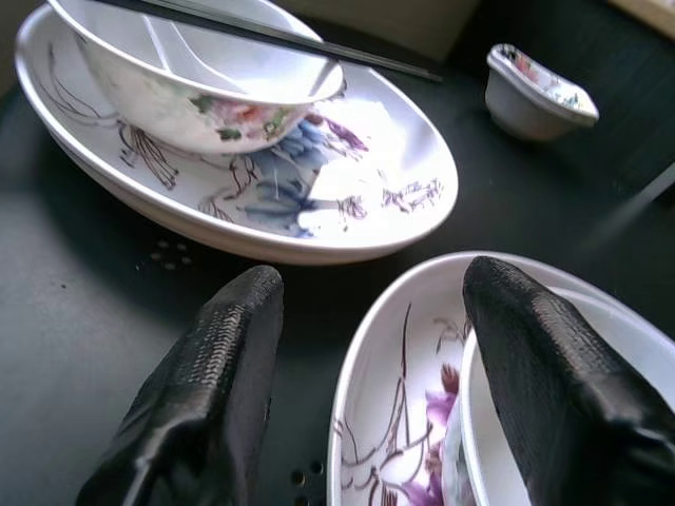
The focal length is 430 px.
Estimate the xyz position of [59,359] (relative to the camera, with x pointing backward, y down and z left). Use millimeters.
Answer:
(-129, 34, 84)

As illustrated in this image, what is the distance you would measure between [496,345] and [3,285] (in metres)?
0.149

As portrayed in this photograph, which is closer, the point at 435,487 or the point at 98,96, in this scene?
the point at 435,487

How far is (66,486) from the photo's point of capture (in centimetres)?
10.9

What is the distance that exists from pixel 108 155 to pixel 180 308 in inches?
3.04

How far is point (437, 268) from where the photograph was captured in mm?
173

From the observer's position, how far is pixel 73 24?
150 mm

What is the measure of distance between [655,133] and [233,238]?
0.594m

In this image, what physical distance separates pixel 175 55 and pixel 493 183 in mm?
257

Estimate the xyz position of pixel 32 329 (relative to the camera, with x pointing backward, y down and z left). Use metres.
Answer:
(-0.132, 0.025, 0.095)

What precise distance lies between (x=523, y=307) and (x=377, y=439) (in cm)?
8.7

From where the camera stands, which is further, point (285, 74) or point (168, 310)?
point (285, 74)

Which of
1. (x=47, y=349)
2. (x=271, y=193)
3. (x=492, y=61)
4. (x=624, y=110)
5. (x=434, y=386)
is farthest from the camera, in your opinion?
(x=624, y=110)

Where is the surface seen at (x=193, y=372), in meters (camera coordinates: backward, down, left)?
(-0.062, 0.018, 0.021)

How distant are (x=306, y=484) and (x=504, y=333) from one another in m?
0.086

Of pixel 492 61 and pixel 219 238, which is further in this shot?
pixel 492 61

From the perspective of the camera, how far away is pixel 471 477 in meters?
0.103

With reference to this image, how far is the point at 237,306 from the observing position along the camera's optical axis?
0.251 feet

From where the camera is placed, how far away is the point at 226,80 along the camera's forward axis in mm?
233

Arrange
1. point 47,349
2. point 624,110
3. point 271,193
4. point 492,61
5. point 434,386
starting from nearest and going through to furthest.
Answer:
point 47,349
point 434,386
point 271,193
point 492,61
point 624,110

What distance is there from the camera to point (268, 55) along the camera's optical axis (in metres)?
0.248

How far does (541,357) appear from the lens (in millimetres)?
68

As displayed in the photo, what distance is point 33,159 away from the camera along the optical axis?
0.175 meters
